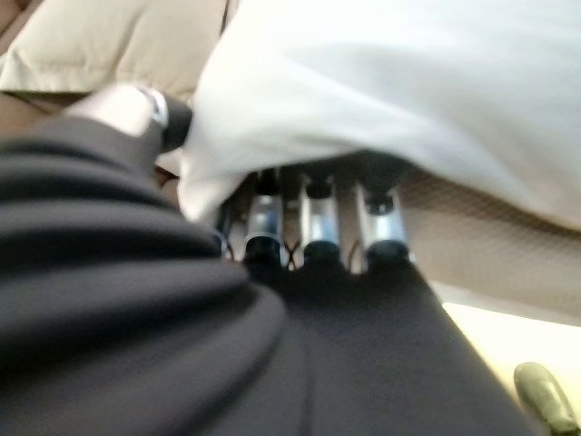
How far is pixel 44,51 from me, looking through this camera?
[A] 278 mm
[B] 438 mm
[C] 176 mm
[B]
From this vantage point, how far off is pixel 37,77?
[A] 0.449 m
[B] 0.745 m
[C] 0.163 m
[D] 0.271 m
[A]
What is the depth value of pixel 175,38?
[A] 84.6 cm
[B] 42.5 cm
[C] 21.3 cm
[B]
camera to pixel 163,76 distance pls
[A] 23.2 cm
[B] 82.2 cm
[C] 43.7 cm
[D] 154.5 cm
[C]
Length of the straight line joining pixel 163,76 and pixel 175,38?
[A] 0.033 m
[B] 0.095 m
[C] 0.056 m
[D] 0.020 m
[C]
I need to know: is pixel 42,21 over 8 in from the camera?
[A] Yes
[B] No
[A]
